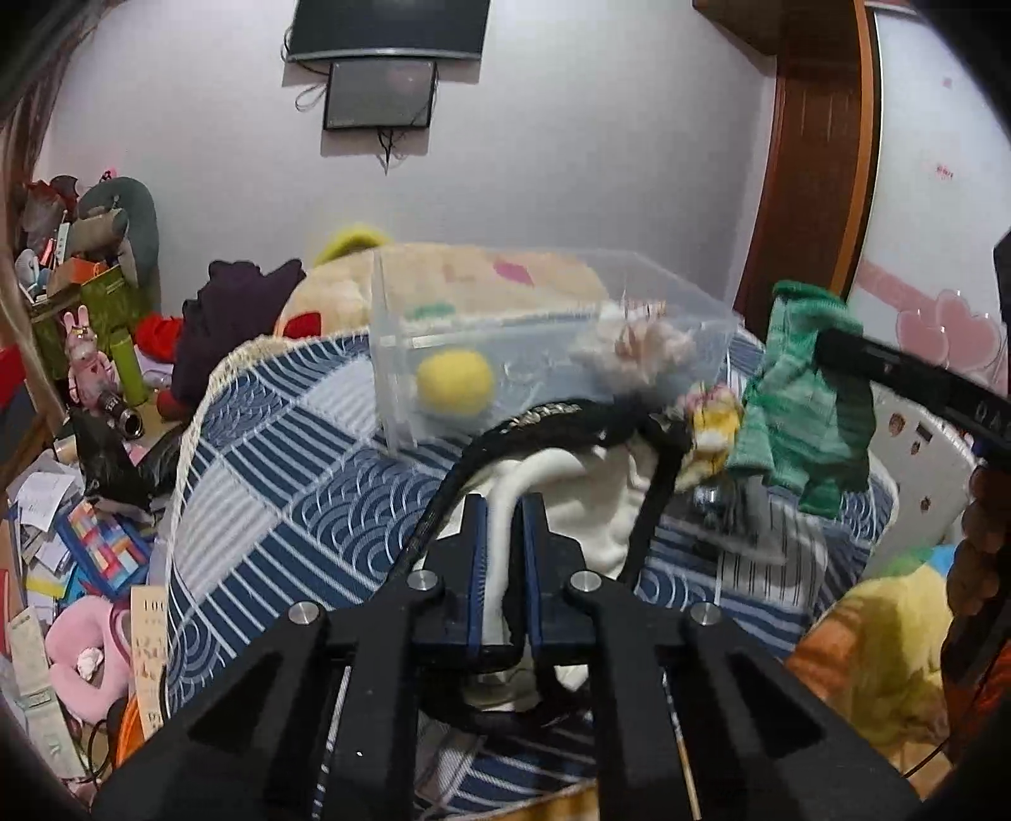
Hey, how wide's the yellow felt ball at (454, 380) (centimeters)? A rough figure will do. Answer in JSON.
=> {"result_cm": 4}
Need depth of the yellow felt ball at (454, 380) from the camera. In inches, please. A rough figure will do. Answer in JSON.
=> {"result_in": 8}
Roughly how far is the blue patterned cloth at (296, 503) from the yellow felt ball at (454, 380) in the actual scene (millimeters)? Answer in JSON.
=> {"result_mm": 113}
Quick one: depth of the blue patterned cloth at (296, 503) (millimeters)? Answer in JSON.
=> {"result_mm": 189}
